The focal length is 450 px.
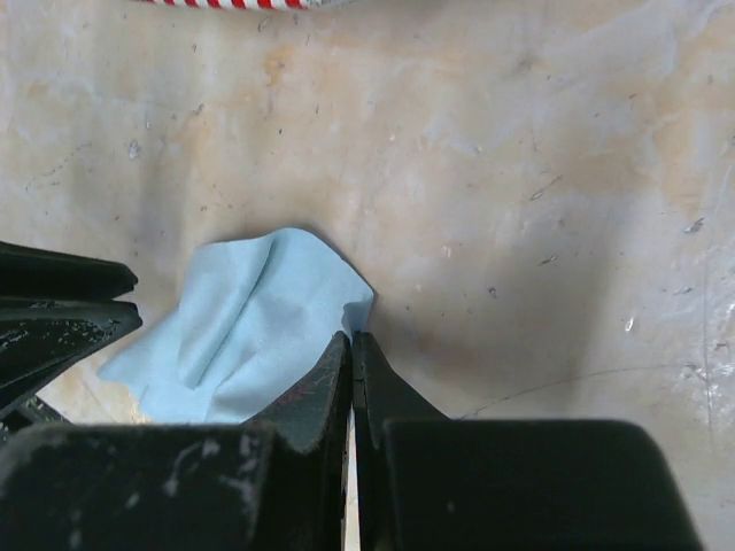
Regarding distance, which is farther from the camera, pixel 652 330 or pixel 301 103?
pixel 301 103

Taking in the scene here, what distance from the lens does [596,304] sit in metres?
0.116

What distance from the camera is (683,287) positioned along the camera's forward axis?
0.106 m

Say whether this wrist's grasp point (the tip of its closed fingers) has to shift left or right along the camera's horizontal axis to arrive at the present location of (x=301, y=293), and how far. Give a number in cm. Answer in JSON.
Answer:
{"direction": "left", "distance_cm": 2.0}

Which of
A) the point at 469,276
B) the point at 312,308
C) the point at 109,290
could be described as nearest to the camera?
the point at 469,276

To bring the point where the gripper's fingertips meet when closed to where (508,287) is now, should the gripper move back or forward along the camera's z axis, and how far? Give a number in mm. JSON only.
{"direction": "back", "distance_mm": 22}

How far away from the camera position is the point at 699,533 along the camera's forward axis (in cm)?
11.3

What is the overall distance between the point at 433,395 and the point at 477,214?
5.9 cm

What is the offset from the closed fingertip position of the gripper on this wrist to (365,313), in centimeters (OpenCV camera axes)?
(0.3, -0.9, 0.0)

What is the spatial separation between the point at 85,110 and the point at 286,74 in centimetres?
11.9

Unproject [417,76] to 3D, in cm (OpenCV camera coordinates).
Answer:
(1.5, -5.9, 13.0)

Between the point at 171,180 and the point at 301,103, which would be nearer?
the point at 301,103

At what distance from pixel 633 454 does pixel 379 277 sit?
0.115 metres

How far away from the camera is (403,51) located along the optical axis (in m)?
0.131

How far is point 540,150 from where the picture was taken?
11.7 centimetres

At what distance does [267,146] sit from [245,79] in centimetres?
2.5

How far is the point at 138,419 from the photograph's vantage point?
226 millimetres

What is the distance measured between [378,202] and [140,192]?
0.119m

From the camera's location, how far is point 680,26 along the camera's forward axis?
99 millimetres

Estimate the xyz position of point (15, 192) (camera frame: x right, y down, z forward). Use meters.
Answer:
(-0.198, -0.049, 0.250)

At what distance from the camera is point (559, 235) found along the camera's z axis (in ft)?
0.388

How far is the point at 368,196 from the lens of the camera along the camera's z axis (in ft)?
0.472

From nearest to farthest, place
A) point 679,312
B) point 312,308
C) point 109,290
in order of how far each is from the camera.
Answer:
point 679,312 < point 312,308 < point 109,290

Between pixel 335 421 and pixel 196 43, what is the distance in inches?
6.20

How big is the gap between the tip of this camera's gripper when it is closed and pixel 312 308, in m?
0.020

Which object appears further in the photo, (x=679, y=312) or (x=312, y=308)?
(x=312, y=308)

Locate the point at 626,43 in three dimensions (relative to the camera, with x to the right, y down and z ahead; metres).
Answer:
(0.061, -0.056, 0.105)
